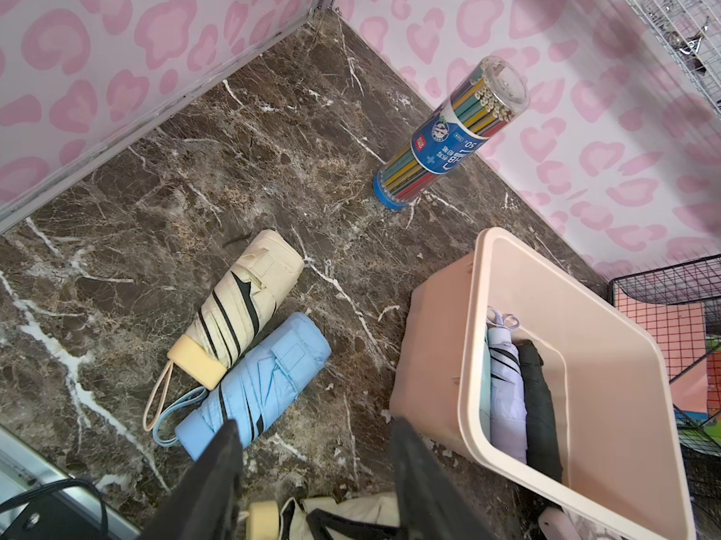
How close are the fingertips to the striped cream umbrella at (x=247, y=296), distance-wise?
Measured from the fingertips, the striped cream umbrella at (x=247, y=296) is 23.3 centimetres away.

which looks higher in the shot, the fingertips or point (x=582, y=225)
In the shot, point (x=582, y=225) appears higher than the fingertips.

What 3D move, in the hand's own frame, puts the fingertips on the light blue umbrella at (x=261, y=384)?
In the gripper's own frame, the offset from the fingertips to the light blue umbrella at (x=261, y=384) is 5.1 centimetres left, 14.8 centimetres down and 15.2 centimetres forward.

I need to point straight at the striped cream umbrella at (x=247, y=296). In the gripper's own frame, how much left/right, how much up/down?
The sideways and vertical offset from the gripper's axis to the striped cream umbrella at (x=247, y=296) is 6.8 centimetres left and 9.0 centimetres down.

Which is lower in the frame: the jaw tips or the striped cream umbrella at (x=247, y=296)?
In the frame, the jaw tips appear lower than the striped cream umbrella at (x=247, y=296).

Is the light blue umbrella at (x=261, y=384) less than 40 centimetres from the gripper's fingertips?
yes

